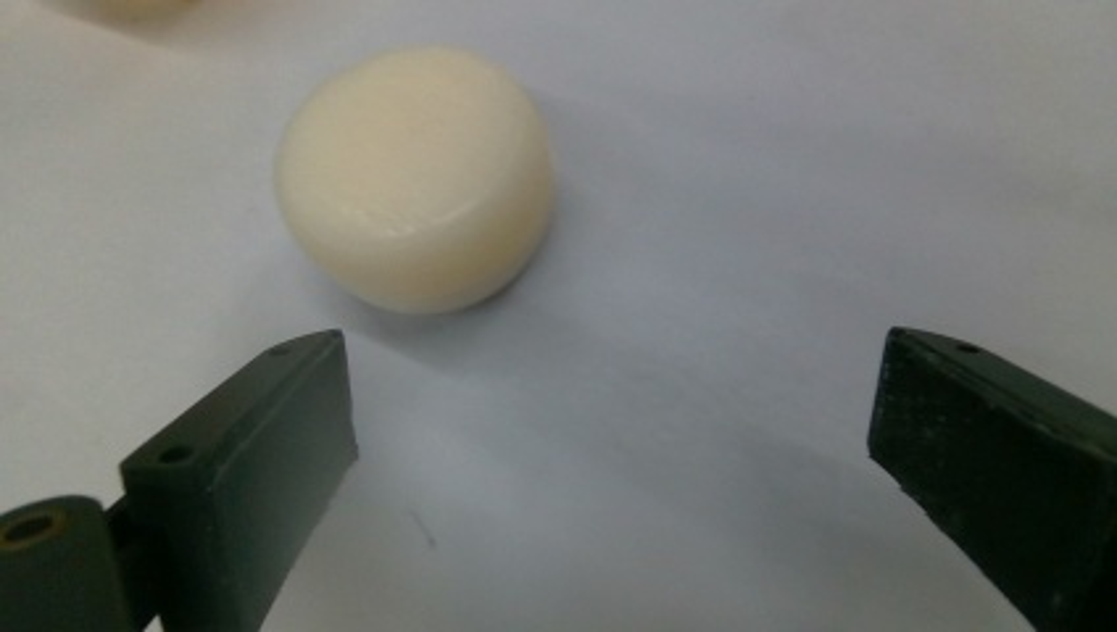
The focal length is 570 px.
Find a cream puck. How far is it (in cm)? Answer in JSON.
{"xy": [412, 177], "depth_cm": 12.6}
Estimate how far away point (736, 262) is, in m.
0.153
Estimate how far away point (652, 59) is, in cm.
18.3
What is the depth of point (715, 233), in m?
0.157
